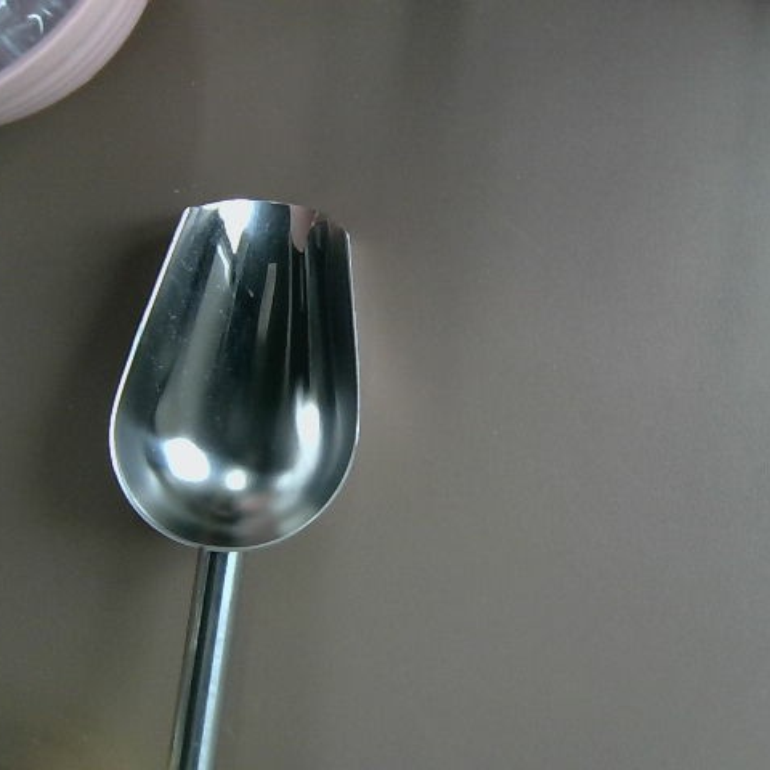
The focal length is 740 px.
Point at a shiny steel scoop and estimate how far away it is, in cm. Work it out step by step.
Pixel: (239, 385)
Endpoints: (119, 484), (342, 484)
Apparent size = 342 − 119 = 223 px
Physical size ≈ 8.8 cm
Depth = focal length × physical size / apparent size = 740 × 8.8 / 223 = 29.2 cm
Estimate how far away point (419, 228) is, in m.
0.33
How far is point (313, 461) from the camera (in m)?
0.31
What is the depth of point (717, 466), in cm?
34.0
